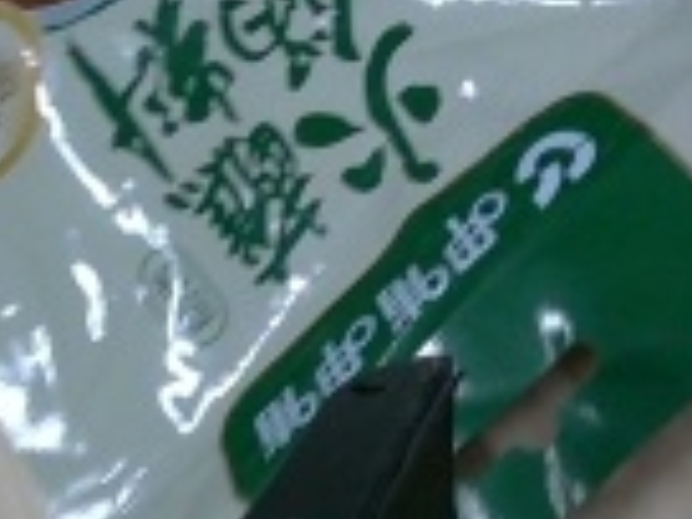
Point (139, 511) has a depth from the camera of 7 inches.
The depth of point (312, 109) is 7 inches.
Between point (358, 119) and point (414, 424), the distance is 4 inches.
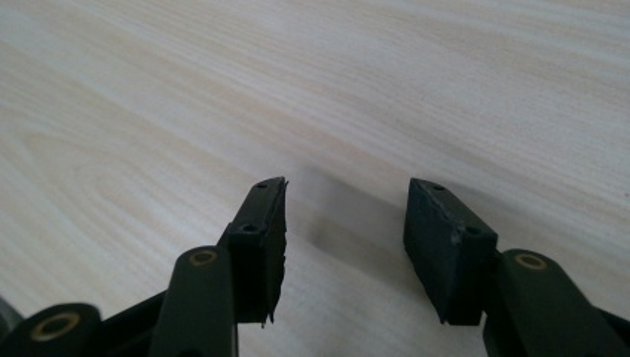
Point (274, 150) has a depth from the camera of 5 inches.
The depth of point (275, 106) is 5 inches.
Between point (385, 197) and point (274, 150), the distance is 2 inches.
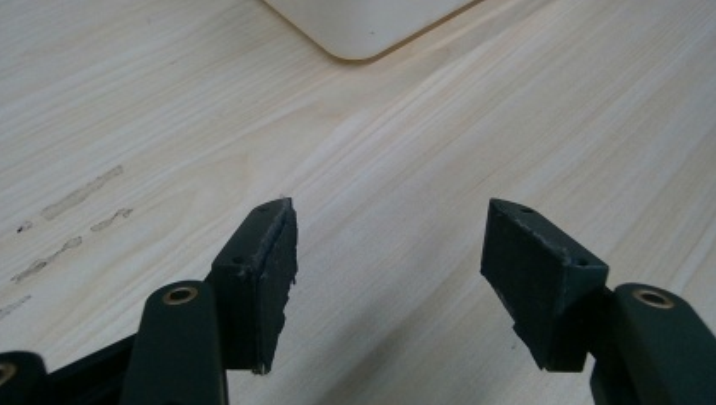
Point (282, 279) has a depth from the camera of 3 inches.
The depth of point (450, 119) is 7 inches.
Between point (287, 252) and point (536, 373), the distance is 4 inches.
